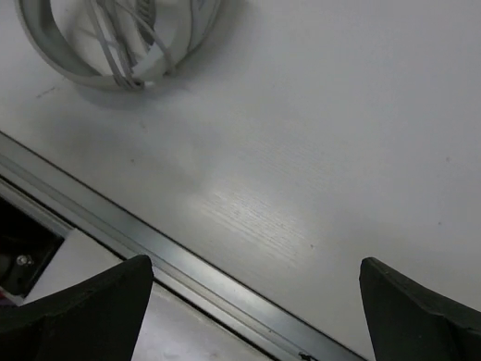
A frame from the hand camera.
Question: In the approach direction, what's the distance between the fingertips and the headphones?
Answer: 11.1 in

Question: how far left-right is the headphones relative to the hand
Answer: Left: 2.6 in

